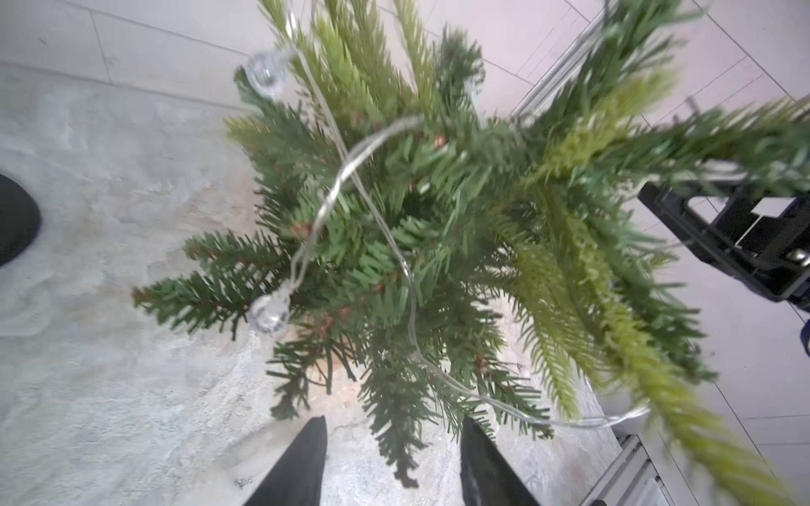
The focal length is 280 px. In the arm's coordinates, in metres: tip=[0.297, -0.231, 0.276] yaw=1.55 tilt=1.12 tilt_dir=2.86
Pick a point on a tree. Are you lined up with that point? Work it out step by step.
Tree: at (575, 271)
Spot straight below the gripper: (270, 452)
Offset right in the picture ~ 0.063 m
Offset up in the picture ~ 0.053 m
Picture right, in the arm's axes = (cos(yaw), sin(yaw)) = (cos(1.55), sin(1.55)) = (0.021, 1.000)
Picture up, in the arm's axes = (-sin(yaw), cos(yaw)) = (-1.000, 0.021)
Move = offset right * picture right + offset up * picture up = 0.063 * (0.021, 1.000) + 0.053 * (-1.000, 0.021) = (-0.052, 0.064) m
Target = tip + move = (0.297, -0.231) + (-0.052, 0.064) = (0.245, -0.167) m
Length of the move = sqrt((-0.052)**2 + 0.064**2) = 0.082 m
Lined up (within 0.02 m)? 0.082 >= 0.02, so no
